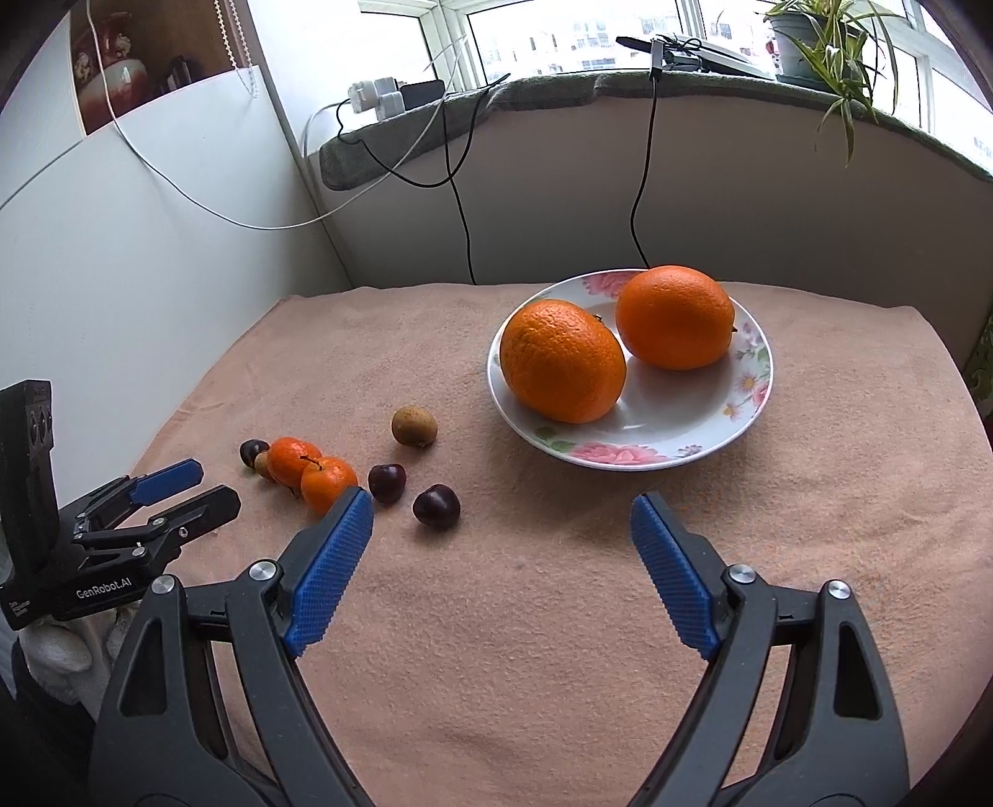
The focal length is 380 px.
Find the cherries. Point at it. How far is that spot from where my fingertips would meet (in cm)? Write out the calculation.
Where the fingertips would meet: pixel (502, 497), depth ≈ 12.9 cm
Cherries: pixel (435, 506), depth ≈ 19.1 cm
Ahead = object depth - fingertip depth = 19.1 - 12.9 = 6.2 cm
Right of the fingertips ≈ -3.4 cm
Down from the fingertips ≈ 2.3 cm
Total distance = √(ahead² + right² + down²) = √(6.2² + (-3.4)² + 2.3²) = 7.4 cm
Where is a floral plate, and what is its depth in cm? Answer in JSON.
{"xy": [751, 378], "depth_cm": 18.5}
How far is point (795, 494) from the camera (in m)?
0.15
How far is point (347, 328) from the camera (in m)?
0.38
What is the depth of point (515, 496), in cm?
20.4
